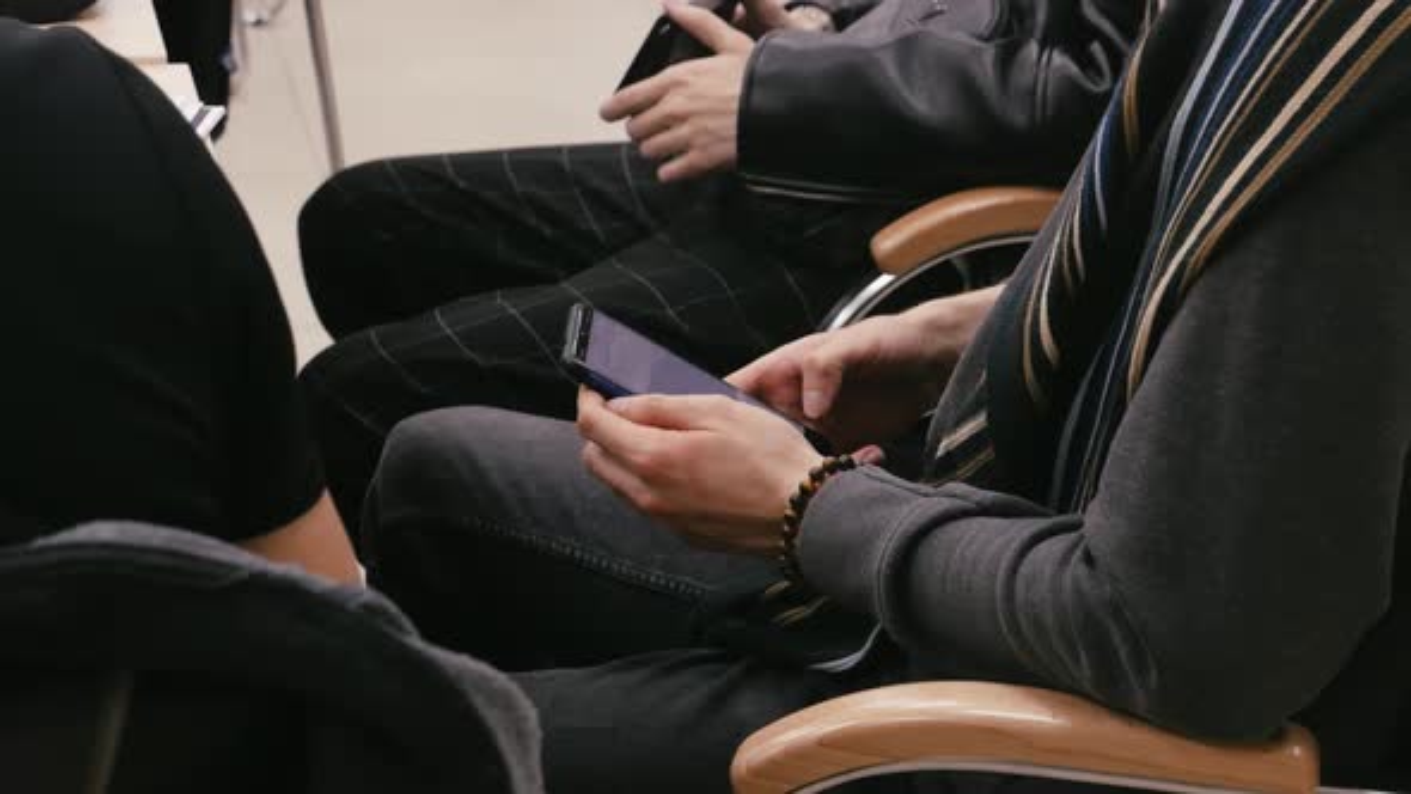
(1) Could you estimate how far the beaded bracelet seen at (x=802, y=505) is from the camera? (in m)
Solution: 1.23 metres
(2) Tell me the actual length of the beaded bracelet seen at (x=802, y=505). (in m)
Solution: 0.07 metres
